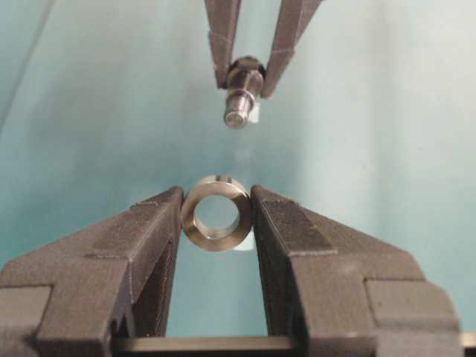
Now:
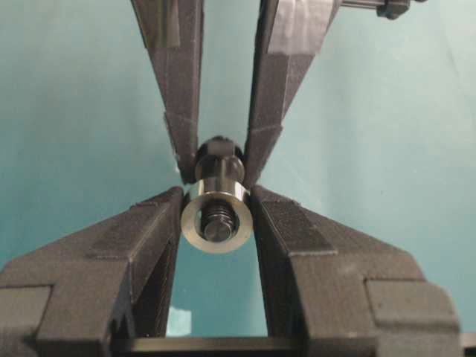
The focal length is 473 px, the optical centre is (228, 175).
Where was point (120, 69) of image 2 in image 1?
[161, 23]
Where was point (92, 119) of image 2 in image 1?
[136, 61]
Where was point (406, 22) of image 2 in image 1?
out of view
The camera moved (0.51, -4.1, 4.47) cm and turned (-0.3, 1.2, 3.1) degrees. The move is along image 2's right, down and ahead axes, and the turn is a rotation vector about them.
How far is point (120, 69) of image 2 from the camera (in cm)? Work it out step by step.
Match in image 1: (161, 23)
Lens distortion: small
Corrected for the turn = (161, 23) rotated by (0.3, -1.2, -3.1) degrees = (143, 24)
Parallax in y = 24 - 69 = -45 px
Pixels from centre = 24 - 175 = -151 px
Depth = (focal length · move down - pixels from centre · move ahead) / parallax = (473 · (-4.1) - (-151) · 4.47) / (-45) = (-1939.3 - (-674.97)) / (-45) = -1264.33 / (-45) = 28.1 cm
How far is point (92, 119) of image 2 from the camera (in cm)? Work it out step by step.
Match in image 1: (136, 61)
Lens distortion: small
Corrected for the turn = (136, 61) rotated by (0.3, -1.2, -3.1) degrees = (119, 63)
Parallax in y = 63 - 119 = -56 px
Pixels from centre = 63 - 175 = -112 px
Depth = (focal length · move down - pixels from centre · move ahead) / parallax = (473 · (-4.1) - (-112) · 4.47) / (-56) = (-1939.3 - (-500.64)) / (-56) = -1438.66 / (-56) = 25.7 cm
